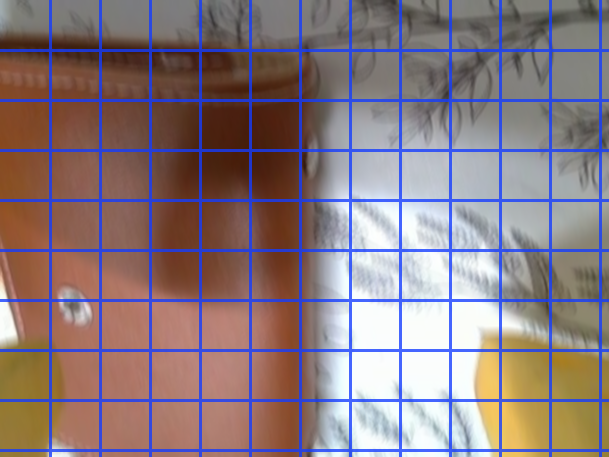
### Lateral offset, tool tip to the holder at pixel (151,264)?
left by 2 centimetres

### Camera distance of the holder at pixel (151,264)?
about 10 centimetres

